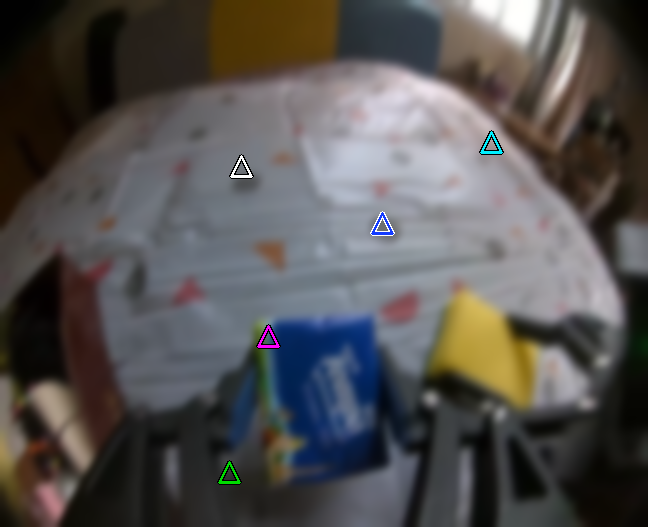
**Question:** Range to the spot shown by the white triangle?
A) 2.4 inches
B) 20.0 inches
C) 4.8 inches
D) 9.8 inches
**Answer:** D)

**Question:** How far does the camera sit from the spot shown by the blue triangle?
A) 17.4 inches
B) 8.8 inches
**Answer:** B)

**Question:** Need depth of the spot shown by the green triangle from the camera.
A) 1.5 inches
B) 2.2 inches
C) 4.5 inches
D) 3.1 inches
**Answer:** C)

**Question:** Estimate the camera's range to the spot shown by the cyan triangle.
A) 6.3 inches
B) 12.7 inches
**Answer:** B)

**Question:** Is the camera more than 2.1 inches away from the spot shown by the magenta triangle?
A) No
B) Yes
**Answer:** B)

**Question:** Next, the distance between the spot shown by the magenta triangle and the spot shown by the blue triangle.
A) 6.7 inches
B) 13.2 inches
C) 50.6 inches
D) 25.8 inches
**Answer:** A)

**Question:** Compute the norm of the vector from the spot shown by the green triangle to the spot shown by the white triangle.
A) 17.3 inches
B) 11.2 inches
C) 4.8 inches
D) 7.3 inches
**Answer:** B)

